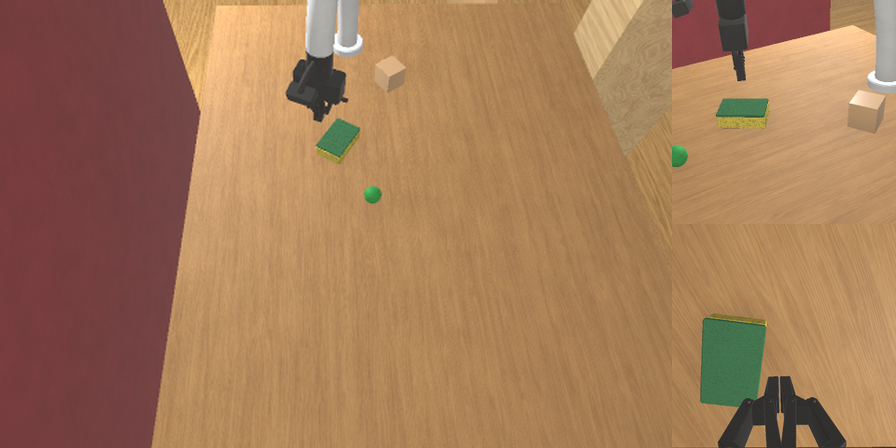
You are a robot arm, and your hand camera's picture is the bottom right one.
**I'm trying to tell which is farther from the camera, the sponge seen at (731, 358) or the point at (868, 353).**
point at (868, 353)

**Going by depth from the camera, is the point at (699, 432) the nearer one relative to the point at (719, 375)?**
No

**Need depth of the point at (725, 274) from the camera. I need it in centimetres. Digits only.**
21.2

